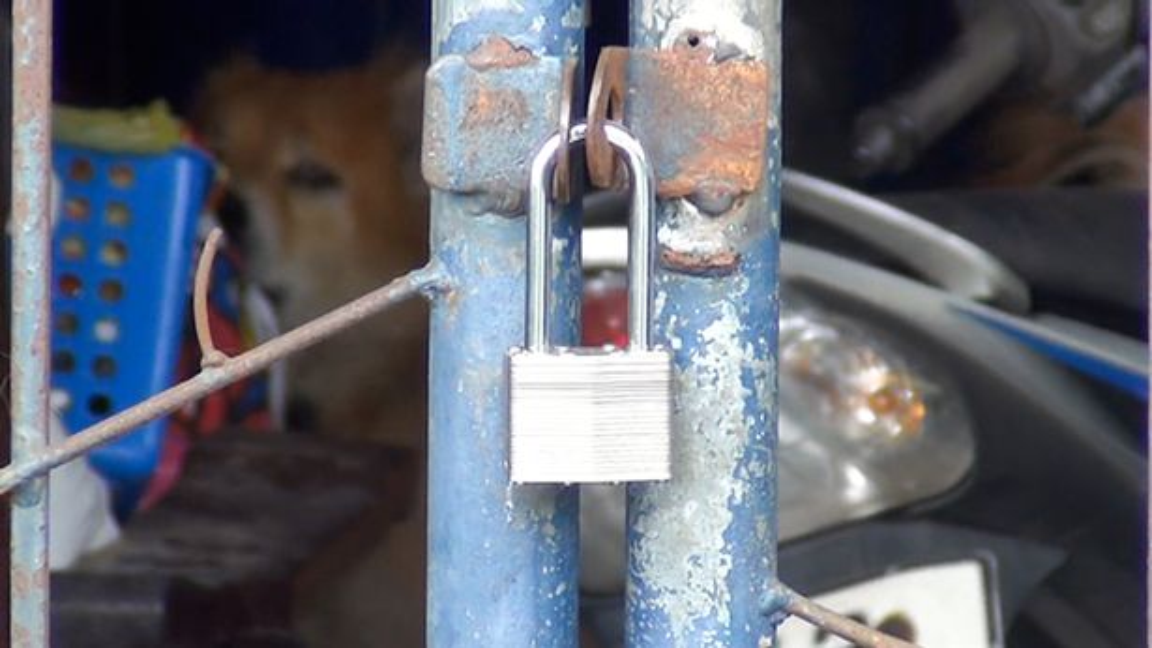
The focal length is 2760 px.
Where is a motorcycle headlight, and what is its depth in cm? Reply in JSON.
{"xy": [860, 422], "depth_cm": 126.1}
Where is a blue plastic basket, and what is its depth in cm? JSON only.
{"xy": [120, 291], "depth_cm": 147.2}
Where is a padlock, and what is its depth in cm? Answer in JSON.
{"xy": [590, 384], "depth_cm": 81.7}
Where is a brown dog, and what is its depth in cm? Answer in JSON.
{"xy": [334, 223], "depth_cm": 172.1}
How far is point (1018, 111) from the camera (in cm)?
169.2
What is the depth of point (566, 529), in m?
0.856
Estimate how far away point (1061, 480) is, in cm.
128.0
